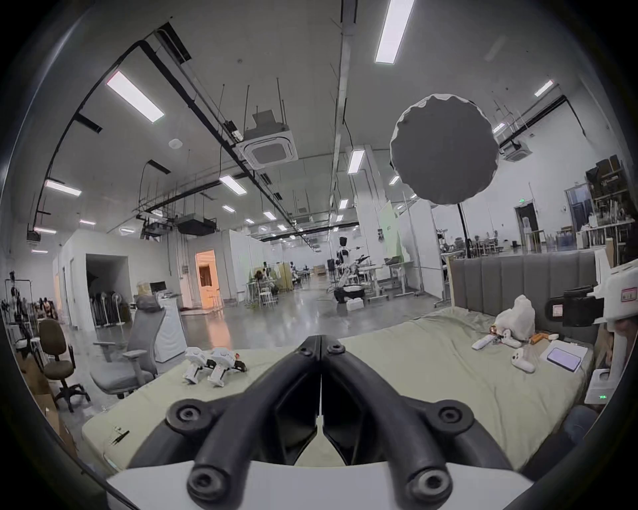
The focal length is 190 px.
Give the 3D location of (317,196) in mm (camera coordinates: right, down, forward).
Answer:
(-102, -2949, 9053)

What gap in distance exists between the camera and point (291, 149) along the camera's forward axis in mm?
3304

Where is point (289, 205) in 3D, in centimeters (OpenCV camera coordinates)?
(-154.6, -257.3, 931.3)

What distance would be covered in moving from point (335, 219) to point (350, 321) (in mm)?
5883

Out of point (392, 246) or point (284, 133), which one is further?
point (392, 246)

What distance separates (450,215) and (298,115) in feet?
28.790

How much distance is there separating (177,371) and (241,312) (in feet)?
14.941

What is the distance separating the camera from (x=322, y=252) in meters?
8.122

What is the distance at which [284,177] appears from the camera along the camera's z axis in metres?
7.570

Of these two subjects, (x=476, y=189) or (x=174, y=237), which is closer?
(x=476, y=189)

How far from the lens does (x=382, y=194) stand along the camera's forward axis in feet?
20.741

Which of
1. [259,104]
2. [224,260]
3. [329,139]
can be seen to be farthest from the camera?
[224,260]

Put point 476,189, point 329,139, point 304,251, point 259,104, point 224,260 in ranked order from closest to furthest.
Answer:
point 476,189, point 259,104, point 329,139, point 224,260, point 304,251

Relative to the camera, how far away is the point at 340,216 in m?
8.159

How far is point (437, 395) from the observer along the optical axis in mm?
425

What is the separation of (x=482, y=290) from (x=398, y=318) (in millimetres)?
1862

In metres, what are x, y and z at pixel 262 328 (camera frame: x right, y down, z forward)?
(-1.080, 1.377, 3.284)

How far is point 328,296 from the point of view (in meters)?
5.509

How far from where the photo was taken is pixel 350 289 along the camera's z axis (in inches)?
167.29

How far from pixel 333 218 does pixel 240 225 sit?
161.75 inches

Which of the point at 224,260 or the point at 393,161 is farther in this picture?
the point at 224,260

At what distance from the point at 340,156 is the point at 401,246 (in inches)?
184.67

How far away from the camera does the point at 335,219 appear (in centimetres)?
813.4
